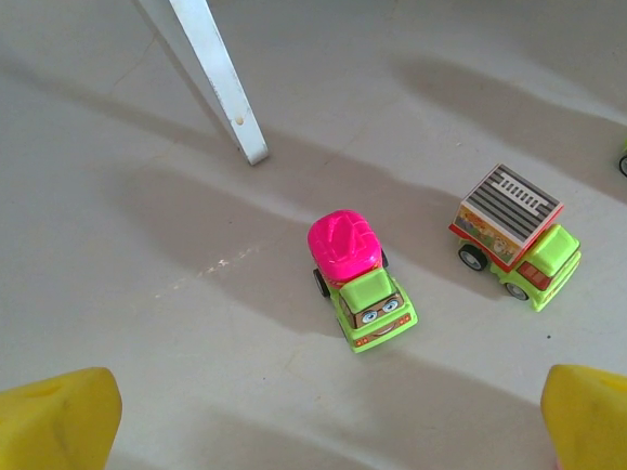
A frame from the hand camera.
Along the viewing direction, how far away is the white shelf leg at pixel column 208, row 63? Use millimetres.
about 165 millimetres
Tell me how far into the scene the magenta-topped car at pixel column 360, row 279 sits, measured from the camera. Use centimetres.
about 15.9 centimetres
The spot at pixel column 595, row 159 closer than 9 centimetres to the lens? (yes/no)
no
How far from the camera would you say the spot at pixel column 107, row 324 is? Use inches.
about 7.8 inches
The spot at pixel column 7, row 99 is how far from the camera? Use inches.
about 10.9 inches
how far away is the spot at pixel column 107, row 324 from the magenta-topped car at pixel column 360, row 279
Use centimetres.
about 12.2 centimetres
